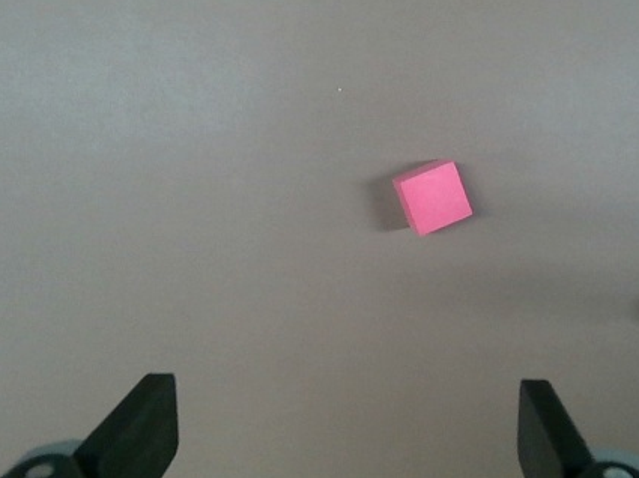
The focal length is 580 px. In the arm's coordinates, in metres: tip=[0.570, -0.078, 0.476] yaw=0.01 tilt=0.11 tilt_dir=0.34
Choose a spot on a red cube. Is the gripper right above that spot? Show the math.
Red cube: at (432, 193)
Going straight down, the gripper lands at: (330, 226)
Offset right in the image ≈ 0.102 m
Offset up in the image ≈ 0.038 m
Image right, in the arm's axes = (cos(yaw), sin(yaw)) = (cos(0.01), sin(0.01)) = (1.000, 0.010)
Image up, in the arm's axes = (-sin(yaw), cos(yaw)) = (-0.010, 1.000)
Move = offset right * image right + offset up * image up = 0.102 * (1.000, 0.010) + 0.038 * (-0.010, 1.000) = (0.102, 0.039) m
New position = tip + move = (0.570, -0.078) + (0.102, 0.039) = (0.672, -0.039) m
Length of the move = sqrt(0.102^2 + 0.039^2) = 0.109 m
Lined up (within 0.02 m)? 0.109 >= 0.02, so no
